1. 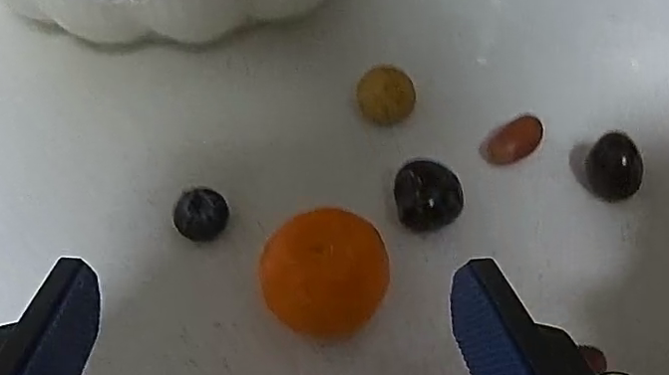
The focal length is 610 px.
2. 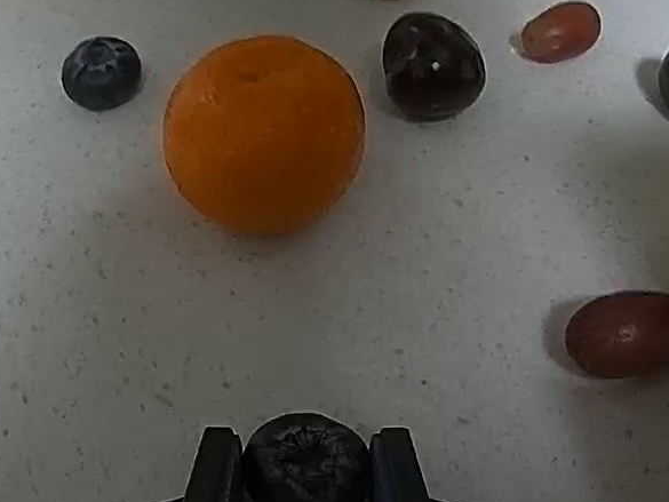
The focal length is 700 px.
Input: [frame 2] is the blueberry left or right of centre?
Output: Left.
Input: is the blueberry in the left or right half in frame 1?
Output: Left.
